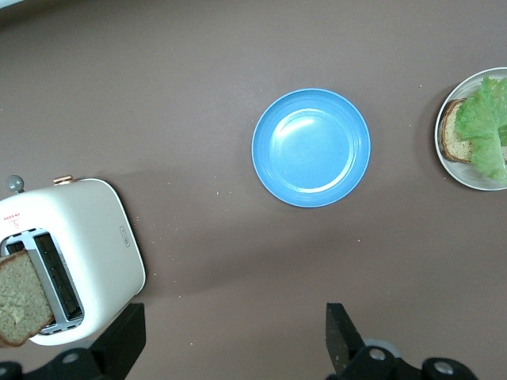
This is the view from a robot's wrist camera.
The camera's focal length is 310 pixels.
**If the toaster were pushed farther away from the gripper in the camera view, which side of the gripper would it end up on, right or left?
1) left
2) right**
1

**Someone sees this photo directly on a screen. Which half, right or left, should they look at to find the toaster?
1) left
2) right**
1

